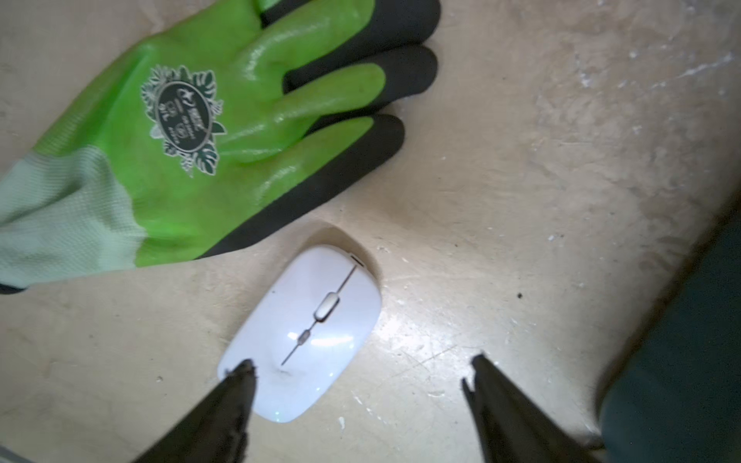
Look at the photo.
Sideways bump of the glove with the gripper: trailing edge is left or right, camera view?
right
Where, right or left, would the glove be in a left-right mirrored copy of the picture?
right
